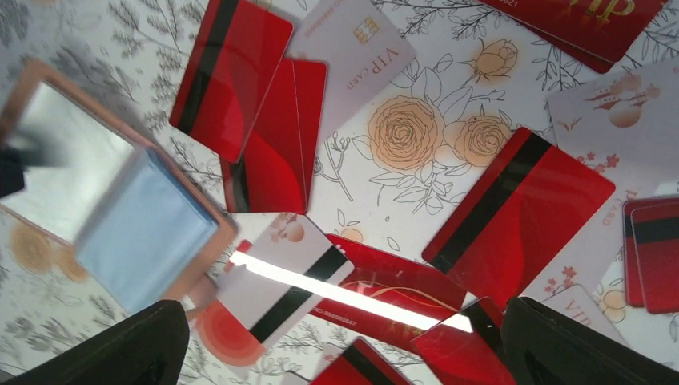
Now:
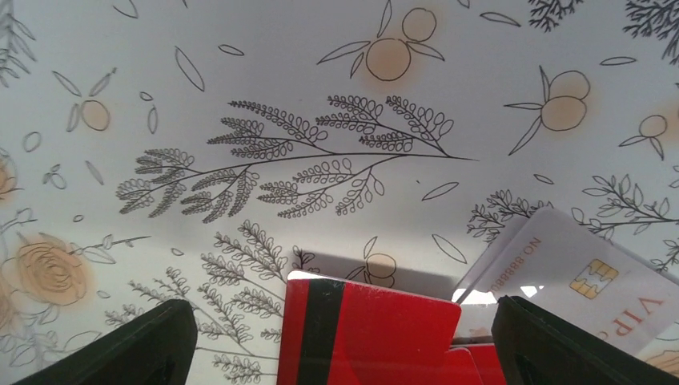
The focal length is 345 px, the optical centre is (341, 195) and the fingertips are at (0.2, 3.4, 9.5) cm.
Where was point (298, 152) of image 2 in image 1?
out of view
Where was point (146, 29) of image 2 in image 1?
out of view
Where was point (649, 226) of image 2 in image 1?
[400, 7]
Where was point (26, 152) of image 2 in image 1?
out of view
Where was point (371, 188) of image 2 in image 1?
out of view
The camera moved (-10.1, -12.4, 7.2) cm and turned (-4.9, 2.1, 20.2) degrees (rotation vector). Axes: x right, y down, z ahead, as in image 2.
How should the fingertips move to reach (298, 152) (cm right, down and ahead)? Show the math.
In image 1: out of view, so can't triangulate
Depth by eye ≈ 10.0 cm
Right of the camera = (x - centre x) · depth / focal length = (298 - 341) · 10.0 / 345 = -1.2 cm
Down from the camera = (y - centre y) · depth / focal length = (152 - 195) · 10.0 / 345 = -1.2 cm
Offset = (right, down, depth) - fingertips = (-1.2, -1.2, 10.0) - (0.2, 3.4, 9.5) = (-1.4, -4.6, 0.5) cm
Between the fingers? no
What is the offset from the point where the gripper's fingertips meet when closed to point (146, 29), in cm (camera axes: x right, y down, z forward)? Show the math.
In image 1: out of view, so can't triangulate
Depth by eye ≈ 9.4 cm
Right of the camera = (x - centre x) · depth / focal length = (146 - 341) · 9.4 / 345 = -5.3 cm
Down from the camera = (y - centre y) · depth / focal length = (29 - 195) · 9.4 / 345 = -4.5 cm
Offset = (right, down, depth) - fingertips = (-5.3, -4.5, 9.4) - (0.2, 3.4, 9.5) = (-5.5, -7.9, -0.1) cm
Between the fingers? no
